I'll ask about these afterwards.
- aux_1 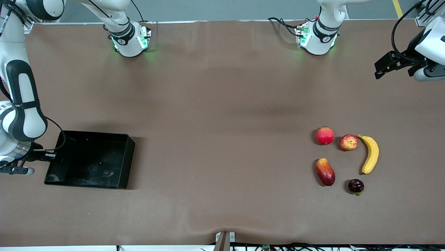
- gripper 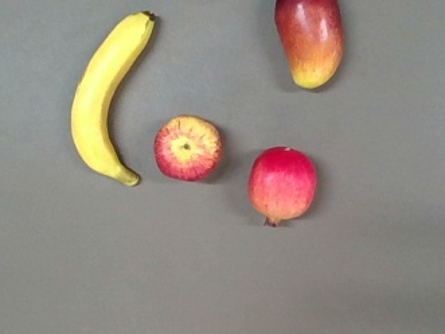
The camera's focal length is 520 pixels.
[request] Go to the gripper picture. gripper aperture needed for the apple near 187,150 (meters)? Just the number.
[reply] 0.071
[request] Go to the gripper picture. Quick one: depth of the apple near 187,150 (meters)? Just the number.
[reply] 0.550
